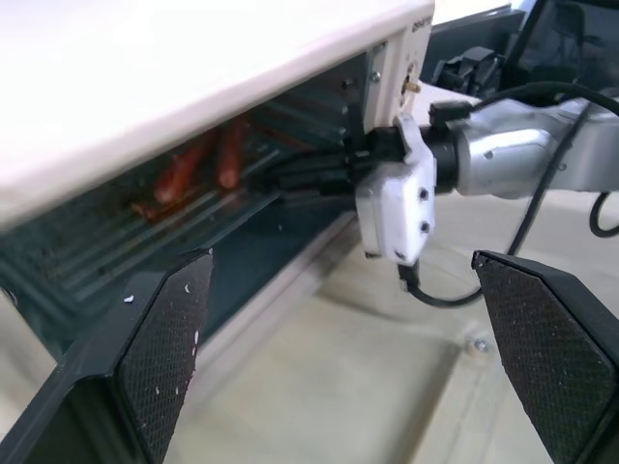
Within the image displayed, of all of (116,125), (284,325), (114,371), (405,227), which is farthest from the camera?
(284,325)

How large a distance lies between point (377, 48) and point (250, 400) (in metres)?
0.241

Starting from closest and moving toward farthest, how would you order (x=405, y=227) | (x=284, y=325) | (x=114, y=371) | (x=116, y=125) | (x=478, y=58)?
(x=114, y=371), (x=116, y=125), (x=405, y=227), (x=284, y=325), (x=478, y=58)

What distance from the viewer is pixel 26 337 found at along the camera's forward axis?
124mm

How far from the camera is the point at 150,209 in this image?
280 mm

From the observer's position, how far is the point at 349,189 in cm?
25.4

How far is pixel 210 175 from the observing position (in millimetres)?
303

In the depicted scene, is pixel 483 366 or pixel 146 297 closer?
pixel 146 297

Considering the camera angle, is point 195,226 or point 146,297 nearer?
point 146,297

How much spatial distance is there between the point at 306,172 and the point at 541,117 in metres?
0.154

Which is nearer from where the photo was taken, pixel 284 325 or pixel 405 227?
pixel 405 227

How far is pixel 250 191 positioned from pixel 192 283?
0.205 metres

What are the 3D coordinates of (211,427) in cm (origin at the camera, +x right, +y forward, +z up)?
(-5.8, 22.4, -11.5)

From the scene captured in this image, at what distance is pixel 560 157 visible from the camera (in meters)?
0.230

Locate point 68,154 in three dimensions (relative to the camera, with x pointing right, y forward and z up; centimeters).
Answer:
(-6.9, 10.9, 2.3)

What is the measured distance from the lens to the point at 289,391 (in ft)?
0.798

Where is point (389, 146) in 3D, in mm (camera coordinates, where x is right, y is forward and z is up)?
(50, 240, 55)

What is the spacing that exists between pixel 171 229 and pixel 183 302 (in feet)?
0.658

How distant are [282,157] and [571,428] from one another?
27.4 centimetres

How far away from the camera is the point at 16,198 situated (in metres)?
0.102

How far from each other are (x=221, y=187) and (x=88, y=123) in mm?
175

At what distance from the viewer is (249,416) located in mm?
230

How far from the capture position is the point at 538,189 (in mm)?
240
